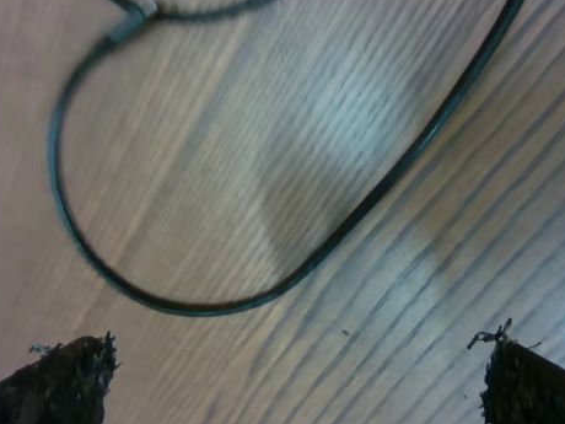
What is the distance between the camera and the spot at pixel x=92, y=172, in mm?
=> 214 millimeters
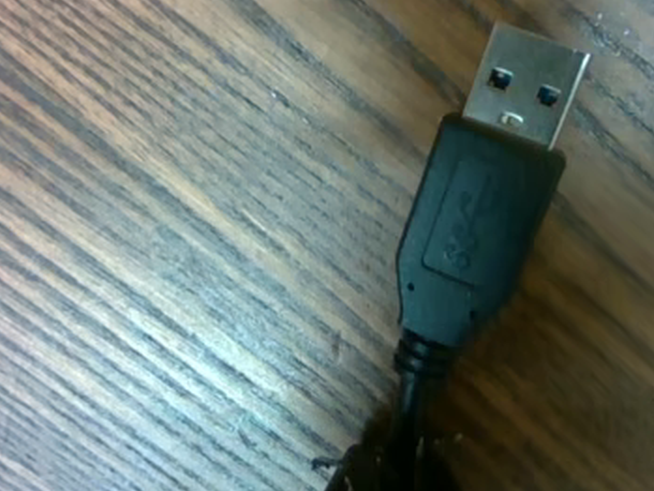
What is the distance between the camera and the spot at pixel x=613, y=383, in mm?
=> 84 millimeters
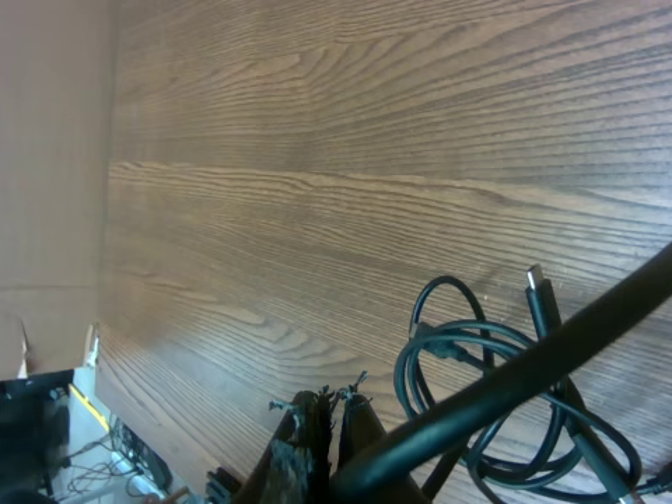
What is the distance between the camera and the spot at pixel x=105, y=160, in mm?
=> 798 millimeters
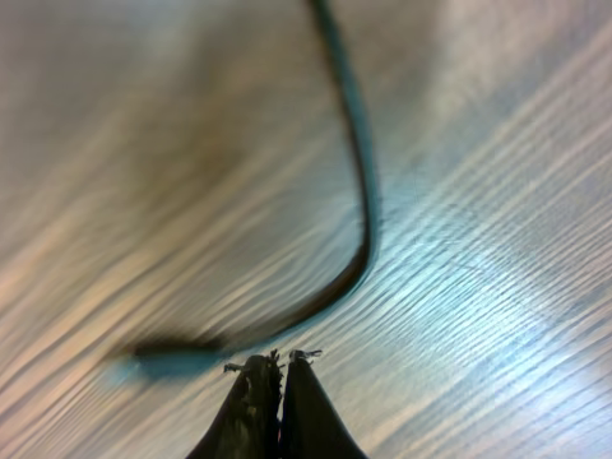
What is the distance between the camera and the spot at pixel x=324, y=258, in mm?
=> 143 millimeters
